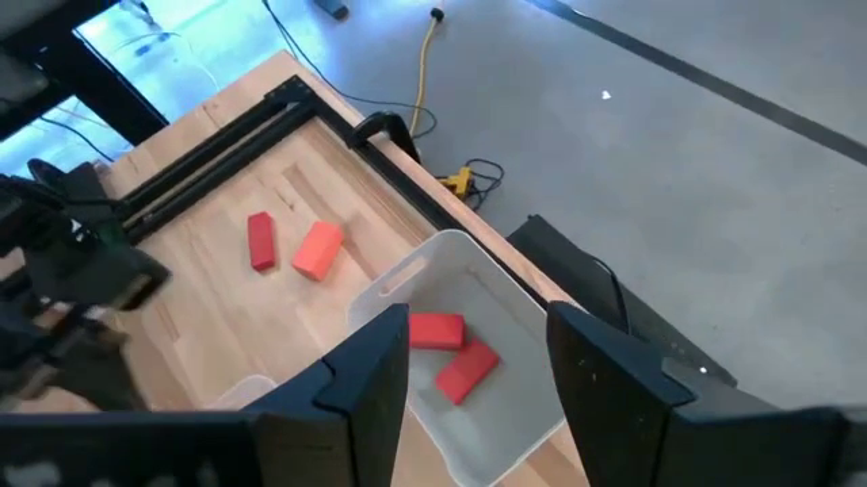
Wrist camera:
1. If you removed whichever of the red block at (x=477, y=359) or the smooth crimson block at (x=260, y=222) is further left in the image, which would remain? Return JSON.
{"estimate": "the red block"}
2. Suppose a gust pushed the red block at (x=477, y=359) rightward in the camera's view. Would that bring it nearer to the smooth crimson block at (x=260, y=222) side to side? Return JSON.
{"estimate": "no"}
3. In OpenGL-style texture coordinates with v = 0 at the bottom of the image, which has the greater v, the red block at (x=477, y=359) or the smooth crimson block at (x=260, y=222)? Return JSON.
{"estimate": "the smooth crimson block"}
